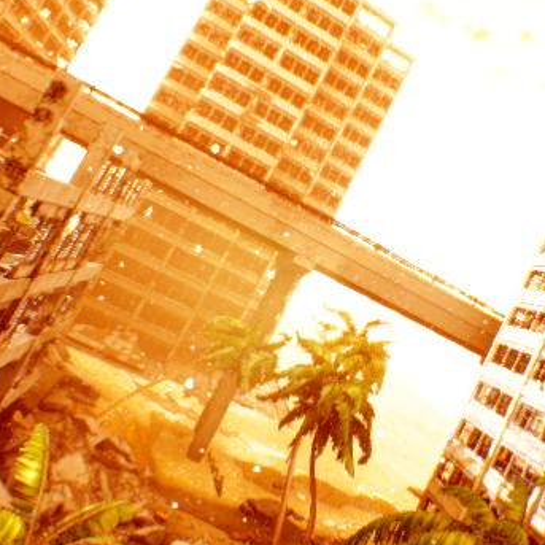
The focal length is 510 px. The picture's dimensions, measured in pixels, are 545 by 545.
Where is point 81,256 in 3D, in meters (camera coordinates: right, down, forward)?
(-7.74, -0.77, 22.54)

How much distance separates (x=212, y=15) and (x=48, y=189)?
5098cm

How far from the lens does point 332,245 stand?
37.3 metres

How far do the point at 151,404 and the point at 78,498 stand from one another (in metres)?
20.1

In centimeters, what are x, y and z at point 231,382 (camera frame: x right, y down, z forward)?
(-292, 843, 4124)

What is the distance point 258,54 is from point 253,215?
25209mm

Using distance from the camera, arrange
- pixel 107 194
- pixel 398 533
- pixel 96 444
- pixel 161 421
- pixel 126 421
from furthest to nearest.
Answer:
pixel 161 421 → pixel 126 421 → pixel 96 444 → pixel 107 194 → pixel 398 533

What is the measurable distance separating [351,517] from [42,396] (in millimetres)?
27477

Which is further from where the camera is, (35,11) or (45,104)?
(35,11)

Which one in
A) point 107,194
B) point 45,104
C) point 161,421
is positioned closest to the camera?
point 45,104

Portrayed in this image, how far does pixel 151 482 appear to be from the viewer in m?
30.2

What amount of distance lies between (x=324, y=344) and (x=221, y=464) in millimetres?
13146

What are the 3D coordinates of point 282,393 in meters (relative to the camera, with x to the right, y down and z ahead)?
(0.87, 7.85, 34.33)

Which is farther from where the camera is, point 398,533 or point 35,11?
point 35,11

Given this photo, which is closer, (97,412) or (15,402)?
(15,402)

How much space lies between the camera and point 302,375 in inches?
1270

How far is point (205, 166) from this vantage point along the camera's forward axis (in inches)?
1423

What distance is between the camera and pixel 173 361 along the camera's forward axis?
5868 centimetres

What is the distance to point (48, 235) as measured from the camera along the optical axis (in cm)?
1716

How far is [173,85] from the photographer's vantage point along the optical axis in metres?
57.5

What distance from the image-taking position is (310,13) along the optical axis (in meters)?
56.2

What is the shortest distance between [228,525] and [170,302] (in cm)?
2551

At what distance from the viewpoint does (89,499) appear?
24.6 meters
